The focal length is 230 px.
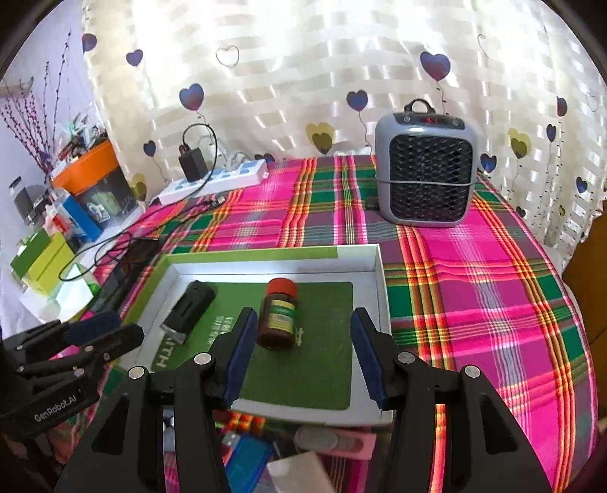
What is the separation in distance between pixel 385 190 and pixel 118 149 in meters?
0.554

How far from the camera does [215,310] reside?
0.713 ft

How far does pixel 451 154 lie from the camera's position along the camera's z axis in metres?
0.182

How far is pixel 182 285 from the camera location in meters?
0.252

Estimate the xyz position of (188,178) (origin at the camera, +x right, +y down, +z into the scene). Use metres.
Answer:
(-0.244, -0.163, 0.442)

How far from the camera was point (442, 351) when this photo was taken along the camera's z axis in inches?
5.79

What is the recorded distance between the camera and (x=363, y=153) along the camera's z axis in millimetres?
456

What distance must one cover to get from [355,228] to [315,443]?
0.227 metres

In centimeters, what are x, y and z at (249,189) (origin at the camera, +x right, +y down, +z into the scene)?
(-9.7, -12.0, 41.0)

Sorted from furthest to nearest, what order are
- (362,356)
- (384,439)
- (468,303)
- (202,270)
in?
(202,270) > (468,303) > (384,439) > (362,356)

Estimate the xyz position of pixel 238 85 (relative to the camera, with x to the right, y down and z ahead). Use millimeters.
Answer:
(-127, -337, 366)

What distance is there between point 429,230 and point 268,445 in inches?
10.68

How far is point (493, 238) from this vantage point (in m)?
0.218

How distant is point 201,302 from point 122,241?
33.6 centimetres

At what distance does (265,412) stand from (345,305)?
0.111 metres

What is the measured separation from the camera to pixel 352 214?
290mm

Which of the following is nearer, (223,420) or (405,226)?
(223,420)

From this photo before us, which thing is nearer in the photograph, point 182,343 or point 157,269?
point 182,343

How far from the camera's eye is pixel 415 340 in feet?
0.528

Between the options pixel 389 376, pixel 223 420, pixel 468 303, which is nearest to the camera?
pixel 389 376

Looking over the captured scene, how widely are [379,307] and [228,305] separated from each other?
5.58 inches

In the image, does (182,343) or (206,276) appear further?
(206,276)

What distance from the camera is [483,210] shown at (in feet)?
0.854
